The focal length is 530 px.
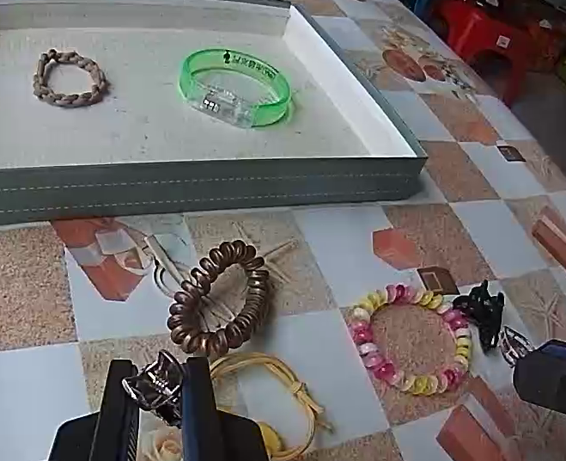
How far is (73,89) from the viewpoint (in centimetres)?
31.0

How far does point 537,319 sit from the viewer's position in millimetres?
312

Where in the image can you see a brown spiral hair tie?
(220,298)

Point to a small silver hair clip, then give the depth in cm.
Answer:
(153, 382), 12.0 cm

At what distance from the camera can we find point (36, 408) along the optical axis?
178 millimetres

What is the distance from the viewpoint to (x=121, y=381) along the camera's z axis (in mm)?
112

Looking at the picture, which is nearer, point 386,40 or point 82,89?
point 82,89

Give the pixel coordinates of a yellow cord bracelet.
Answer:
[271, 408]

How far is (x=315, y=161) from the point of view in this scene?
279mm

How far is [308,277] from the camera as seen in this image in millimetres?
272

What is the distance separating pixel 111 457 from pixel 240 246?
16.7cm

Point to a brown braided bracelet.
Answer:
(71,76)

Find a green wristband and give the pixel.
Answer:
(236, 86)

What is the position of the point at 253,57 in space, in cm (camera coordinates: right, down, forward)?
(-1.8, -12.5, 37.2)

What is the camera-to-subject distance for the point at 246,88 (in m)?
0.368

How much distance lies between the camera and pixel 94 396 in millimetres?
191

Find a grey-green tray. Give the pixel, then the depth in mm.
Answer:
[155, 187], 249 mm

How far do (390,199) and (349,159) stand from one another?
0.194ft

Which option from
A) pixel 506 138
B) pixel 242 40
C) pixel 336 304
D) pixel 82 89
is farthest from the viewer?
pixel 506 138

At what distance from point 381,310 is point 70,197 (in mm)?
166

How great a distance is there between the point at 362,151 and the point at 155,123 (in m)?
0.143

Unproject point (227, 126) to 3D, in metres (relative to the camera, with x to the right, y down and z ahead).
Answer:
(-0.034, -0.066, 0.329)
